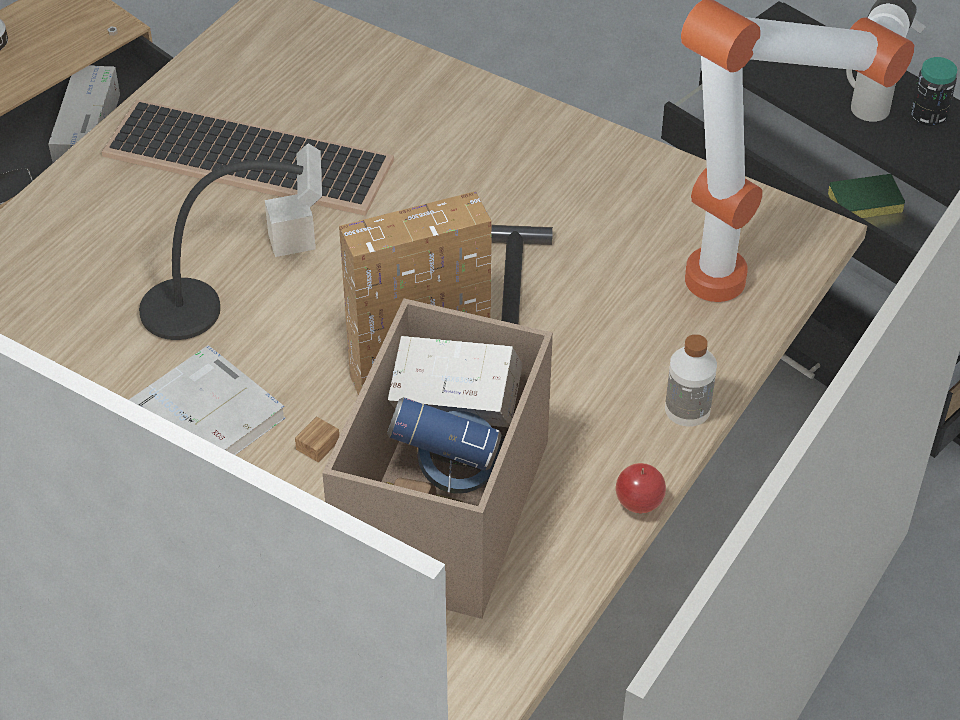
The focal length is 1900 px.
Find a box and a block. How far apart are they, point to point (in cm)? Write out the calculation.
Box: pixel (289, 225), depth ≈ 277.3 cm
Block: pixel (317, 439), depth ≈ 254.8 cm
Offset across the image ≈ 30.8 cm
Depth offset = 277.3 - 254.8 = 22.5 cm
Total distance = sqrt(offset across the image^2 + depth offset^2) = sqrt(30.8^2 + 22.5^2) = 38.1 cm
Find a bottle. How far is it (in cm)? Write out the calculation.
Pixel: (691, 383)
Opposite edges: (668, 377), (714, 383)
Apparent span = sqrt((714 - 668)^2 + (383 - 377)^2) = 46 px
Actual span ≈ 6.1 cm
Depth = focal length * actual span / apparent span = 1900 * 6.1 / 46 = 252.0 cm
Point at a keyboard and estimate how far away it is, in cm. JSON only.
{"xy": [238, 141], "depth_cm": 295.6}
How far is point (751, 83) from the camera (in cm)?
329.7
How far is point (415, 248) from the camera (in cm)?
243.2
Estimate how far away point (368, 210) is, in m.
2.879
